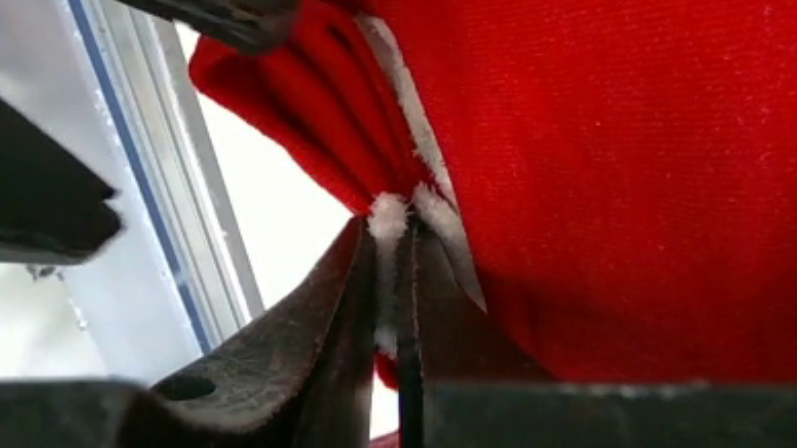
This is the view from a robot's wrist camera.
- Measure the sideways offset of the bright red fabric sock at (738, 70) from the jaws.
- 0.038 m to the right
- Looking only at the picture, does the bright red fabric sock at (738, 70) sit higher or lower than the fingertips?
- higher
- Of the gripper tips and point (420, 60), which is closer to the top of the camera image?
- point (420, 60)
